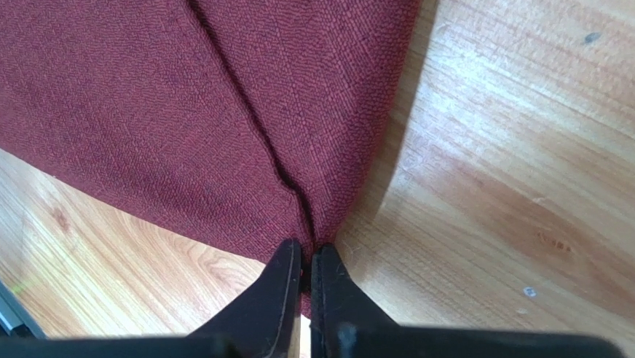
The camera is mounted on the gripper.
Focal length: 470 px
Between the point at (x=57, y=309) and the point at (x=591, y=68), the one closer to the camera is the point at (x=591, y=68).
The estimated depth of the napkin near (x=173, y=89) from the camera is 167 millimeters.
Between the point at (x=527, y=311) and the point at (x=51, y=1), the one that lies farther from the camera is the point at (x=51, y=1).
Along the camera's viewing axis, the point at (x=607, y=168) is 110 millimeters out.
